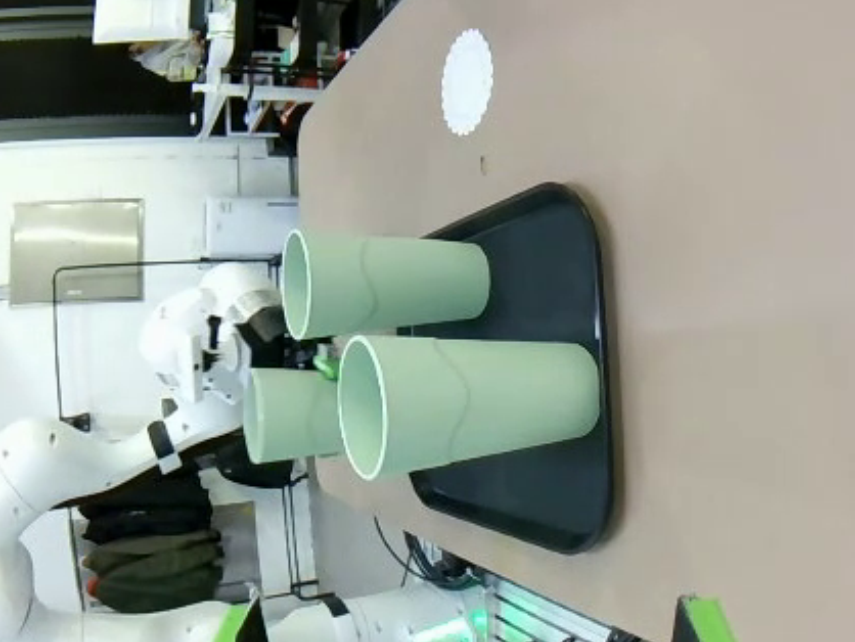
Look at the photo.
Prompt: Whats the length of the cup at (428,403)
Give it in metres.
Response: Approx. 0.171 metres.

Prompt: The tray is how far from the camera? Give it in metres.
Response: Approx. 0.558 metres.

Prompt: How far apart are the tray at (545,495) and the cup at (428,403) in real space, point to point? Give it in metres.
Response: Approx. 0.178 metres.

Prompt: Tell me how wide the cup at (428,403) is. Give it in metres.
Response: Approx. 0.071 metres.

